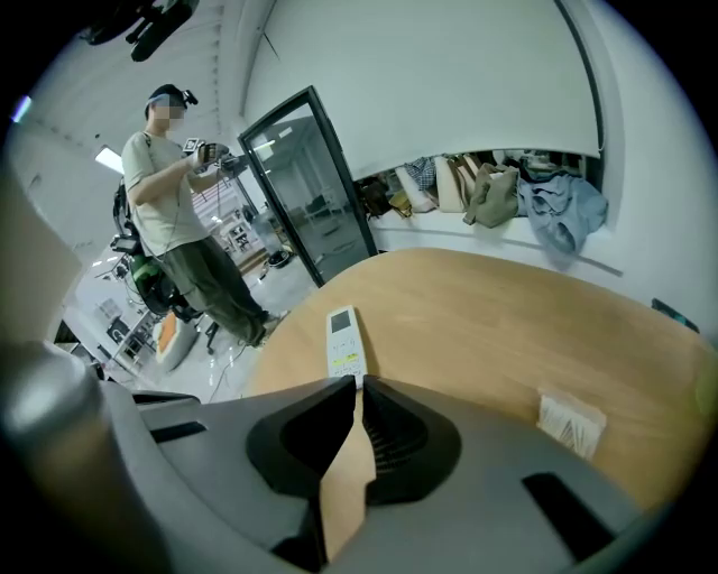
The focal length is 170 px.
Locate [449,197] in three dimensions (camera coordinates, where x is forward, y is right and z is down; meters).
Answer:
(0.621, 0.377, -0.397)

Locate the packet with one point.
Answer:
(570, 422)

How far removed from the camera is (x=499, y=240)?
1.852 ft

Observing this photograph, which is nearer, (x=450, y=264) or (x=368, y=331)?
(x=368, y=331)

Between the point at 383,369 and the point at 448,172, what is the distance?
2.477 ft

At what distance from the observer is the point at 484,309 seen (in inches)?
8.23

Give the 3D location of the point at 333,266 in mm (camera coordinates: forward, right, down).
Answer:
(880, -137, -133)

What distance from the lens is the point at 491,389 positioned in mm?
136

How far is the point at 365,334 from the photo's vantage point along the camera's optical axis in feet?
0.847

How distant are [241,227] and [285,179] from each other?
9.324 feet

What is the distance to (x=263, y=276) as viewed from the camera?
215.5cm

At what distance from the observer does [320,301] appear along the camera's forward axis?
0.377m

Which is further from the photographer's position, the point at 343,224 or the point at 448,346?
the point at 343,224

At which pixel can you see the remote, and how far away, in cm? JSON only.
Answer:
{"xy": [346, 343], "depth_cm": 23.3}

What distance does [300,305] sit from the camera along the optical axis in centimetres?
39.3

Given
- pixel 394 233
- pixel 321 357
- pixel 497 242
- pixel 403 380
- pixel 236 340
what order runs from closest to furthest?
1. pixel 403 380
2. pixel 321 357
3. pixel 497 242
4. pixel 394 233
5. pixel 236 340

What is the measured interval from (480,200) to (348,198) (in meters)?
0.488

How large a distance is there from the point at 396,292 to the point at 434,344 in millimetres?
127

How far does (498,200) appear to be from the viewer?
1.419ft
